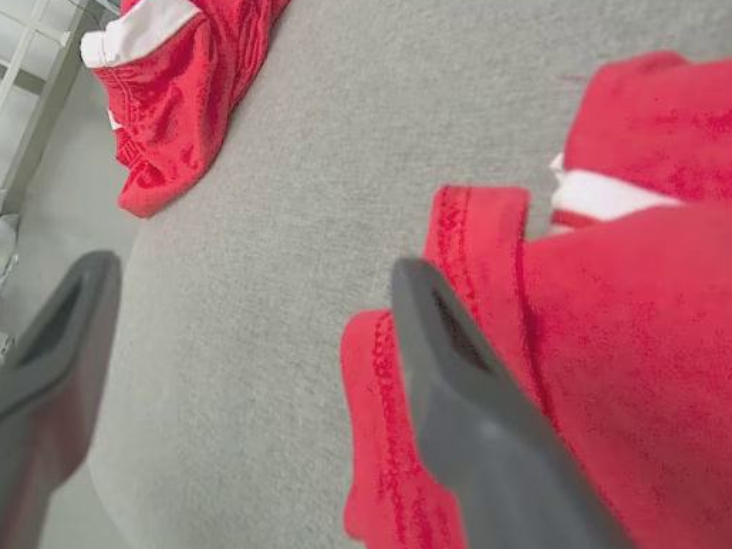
The nearer to the camera, of the surface at (533,478) and the surface at (307,397), is the surface at (533,478).
The nearer to the camera, of the surface at (50,107) and the surface at (161,179), is the surface at (161,179).
The nearer to the camera, of the surface at (503,424) and the surface at (363,51), is the surface at (503,424).
